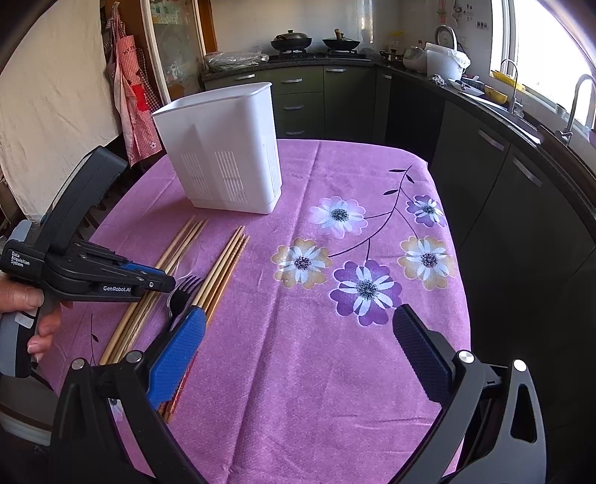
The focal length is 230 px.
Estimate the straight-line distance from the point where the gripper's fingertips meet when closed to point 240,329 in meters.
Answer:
0.098

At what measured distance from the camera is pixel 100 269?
0.355 ft

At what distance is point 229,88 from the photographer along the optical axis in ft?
0.718

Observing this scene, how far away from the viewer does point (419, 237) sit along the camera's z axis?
0.251 metres

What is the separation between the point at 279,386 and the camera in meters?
0.164

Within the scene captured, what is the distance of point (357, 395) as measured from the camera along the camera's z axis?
0.153 m

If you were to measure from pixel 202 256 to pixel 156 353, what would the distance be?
0.662 ft

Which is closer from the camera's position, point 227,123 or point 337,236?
point 227,123

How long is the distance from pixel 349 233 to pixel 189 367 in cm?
22.3

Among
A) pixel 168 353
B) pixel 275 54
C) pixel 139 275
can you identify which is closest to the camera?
pixel 168 353

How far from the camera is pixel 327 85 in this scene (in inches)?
53.87

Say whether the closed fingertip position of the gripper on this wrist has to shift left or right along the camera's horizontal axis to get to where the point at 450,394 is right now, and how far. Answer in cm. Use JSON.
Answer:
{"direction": "right", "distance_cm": 5.1}

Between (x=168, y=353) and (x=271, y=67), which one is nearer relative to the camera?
(x=168, y=353)

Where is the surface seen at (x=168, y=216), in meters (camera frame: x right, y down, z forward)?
(-0.198, -0.045, 0.316)

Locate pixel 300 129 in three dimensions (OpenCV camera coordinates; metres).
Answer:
(0.031, -0.927, 1.665)

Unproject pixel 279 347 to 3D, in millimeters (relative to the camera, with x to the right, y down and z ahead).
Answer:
(-15, 88, 186)

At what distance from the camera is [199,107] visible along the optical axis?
184 mm

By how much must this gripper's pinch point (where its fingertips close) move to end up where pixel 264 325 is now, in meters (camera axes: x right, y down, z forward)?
(-0.030, 0.037, 0.072)

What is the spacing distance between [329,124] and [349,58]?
23.17 inches

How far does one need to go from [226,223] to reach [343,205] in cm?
15.6

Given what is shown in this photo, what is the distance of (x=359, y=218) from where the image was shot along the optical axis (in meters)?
0.279

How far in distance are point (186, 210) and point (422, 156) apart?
113.5 centimetres

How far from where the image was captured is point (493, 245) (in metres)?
0.565

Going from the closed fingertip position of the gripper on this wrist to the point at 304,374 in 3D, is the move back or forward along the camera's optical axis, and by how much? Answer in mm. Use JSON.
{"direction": "forward", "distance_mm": 41}

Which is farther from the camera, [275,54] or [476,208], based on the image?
[275,54]

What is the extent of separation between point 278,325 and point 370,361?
0.088 meters

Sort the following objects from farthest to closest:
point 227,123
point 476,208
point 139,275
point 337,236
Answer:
point 476,208
point 337,236
point 227,123
point 139,275
